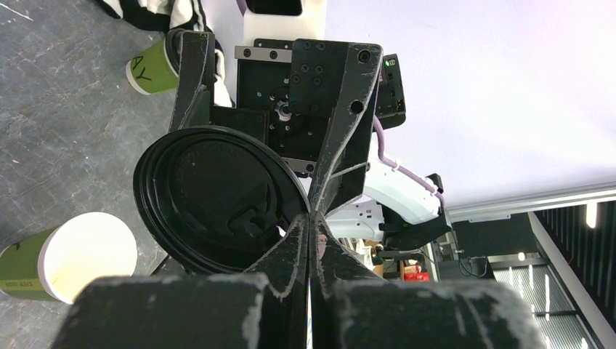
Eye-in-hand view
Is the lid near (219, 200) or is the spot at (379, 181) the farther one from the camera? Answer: spot at (379, 181)
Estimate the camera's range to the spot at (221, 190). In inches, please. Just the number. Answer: 6.3
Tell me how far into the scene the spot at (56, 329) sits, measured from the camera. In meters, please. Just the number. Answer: 0.353
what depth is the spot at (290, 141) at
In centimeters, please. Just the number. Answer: 24.8
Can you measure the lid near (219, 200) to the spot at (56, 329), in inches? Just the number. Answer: 13.7
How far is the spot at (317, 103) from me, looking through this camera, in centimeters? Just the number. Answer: 22.2
